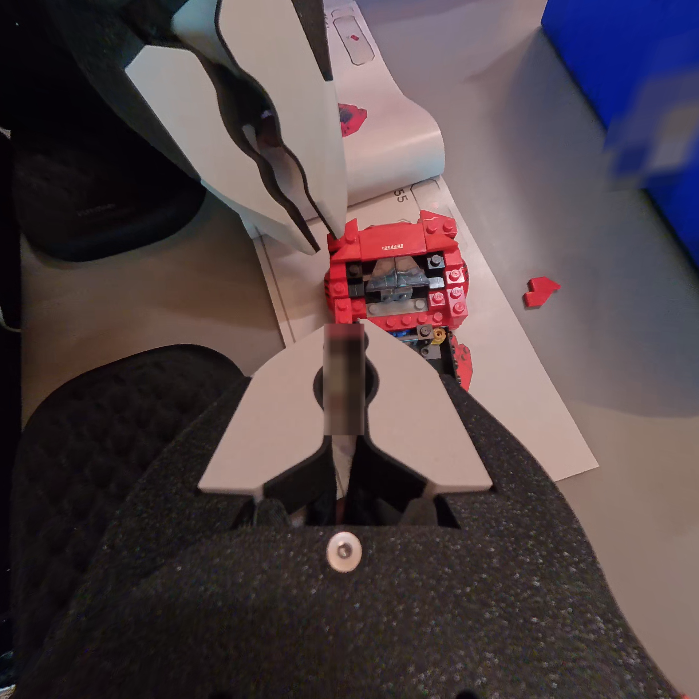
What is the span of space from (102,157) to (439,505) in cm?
27.1

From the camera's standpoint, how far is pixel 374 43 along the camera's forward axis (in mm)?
220

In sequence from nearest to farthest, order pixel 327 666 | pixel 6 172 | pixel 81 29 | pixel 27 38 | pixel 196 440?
1. pixel 327 666
2. pixel 196 440
3. pixel 81 29
4. pixel 27 38
5. pixel 6 172

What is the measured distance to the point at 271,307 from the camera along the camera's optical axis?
17.8cm

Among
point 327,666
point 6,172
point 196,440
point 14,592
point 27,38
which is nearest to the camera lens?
point 327,666

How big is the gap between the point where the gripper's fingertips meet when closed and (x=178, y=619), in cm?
11.5

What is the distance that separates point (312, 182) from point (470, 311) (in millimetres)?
107

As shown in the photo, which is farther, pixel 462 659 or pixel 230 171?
pixel 230 171

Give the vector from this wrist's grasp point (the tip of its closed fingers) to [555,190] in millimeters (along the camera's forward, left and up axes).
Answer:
(37, -128, 88)

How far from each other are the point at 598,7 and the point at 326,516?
317 millimetres

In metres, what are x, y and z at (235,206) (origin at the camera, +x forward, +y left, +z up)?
(0.130, 0.051, 0.063)

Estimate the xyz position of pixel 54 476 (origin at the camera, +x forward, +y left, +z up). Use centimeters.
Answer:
(14.5, 14.5, -6.3)

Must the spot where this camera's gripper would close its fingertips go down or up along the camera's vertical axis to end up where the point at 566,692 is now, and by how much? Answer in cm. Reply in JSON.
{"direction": "down", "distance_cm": 5.3}

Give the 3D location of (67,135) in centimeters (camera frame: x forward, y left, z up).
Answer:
(19.7, 18.9, 14.3)

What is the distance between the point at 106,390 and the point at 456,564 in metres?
0.181

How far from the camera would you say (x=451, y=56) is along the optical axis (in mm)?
211

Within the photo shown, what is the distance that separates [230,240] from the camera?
191 mm

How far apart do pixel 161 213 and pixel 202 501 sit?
0.632 ft

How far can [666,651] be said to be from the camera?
125 mm

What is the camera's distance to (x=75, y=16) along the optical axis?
10.2 centimetres

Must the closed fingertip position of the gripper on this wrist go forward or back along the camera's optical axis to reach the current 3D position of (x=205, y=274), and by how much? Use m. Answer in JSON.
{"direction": "forward", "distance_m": 0.043}

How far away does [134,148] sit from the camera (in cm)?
19.1

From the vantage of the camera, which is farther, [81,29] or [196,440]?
[81,29]

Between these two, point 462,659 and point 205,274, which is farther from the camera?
point 205,274

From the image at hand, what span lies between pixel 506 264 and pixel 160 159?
0.745 ft

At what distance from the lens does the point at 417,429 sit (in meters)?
0.076

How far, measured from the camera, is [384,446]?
7.2cm
